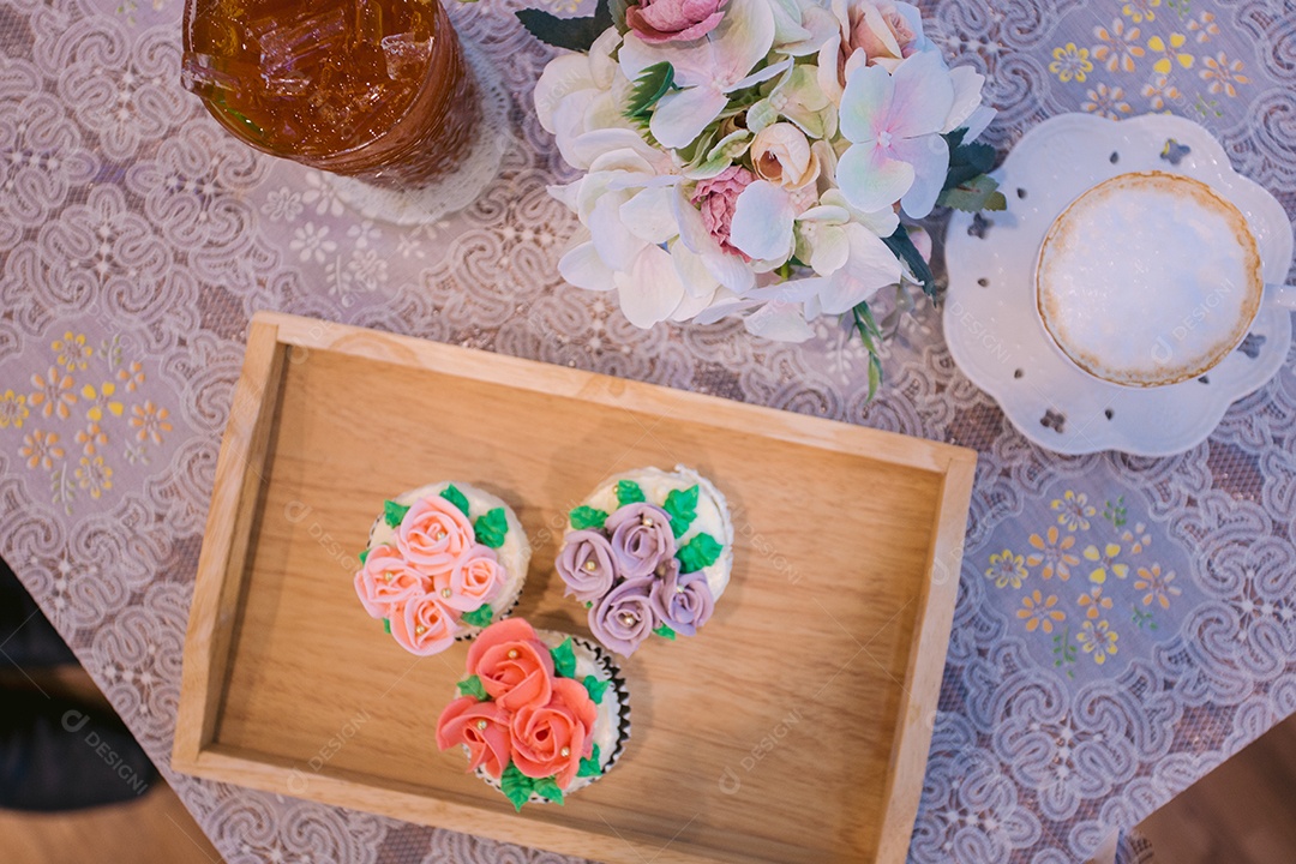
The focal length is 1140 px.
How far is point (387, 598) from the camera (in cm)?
43.7
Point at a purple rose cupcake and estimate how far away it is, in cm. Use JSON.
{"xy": [648, 556], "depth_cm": 43.2}
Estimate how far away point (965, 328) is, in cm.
46.6
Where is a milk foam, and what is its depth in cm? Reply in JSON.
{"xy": [1150, 280], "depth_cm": 43.5}
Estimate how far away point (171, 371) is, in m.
0.507
